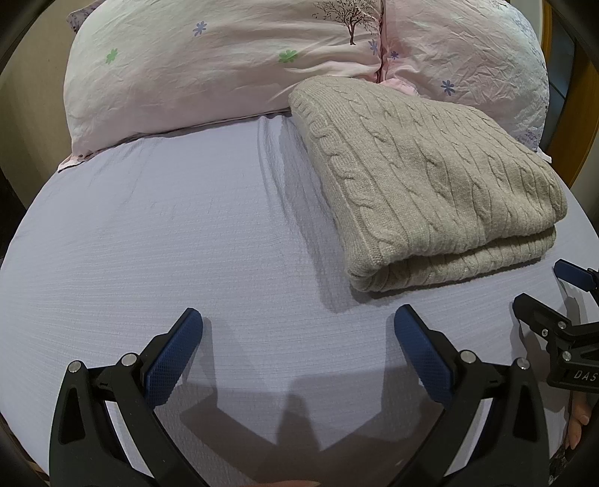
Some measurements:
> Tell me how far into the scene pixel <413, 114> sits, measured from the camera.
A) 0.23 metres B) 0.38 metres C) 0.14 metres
C)
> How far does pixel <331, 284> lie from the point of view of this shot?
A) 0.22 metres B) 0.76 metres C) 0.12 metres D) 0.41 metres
C)
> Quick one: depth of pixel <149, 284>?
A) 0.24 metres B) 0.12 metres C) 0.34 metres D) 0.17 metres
B)
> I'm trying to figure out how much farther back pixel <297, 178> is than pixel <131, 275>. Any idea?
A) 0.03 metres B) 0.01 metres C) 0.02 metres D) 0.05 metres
D)
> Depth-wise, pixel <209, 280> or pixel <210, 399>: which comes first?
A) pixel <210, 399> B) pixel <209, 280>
A)
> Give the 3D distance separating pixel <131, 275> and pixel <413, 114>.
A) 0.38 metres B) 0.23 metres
B)
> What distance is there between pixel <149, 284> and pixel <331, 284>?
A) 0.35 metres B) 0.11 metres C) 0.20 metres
B)
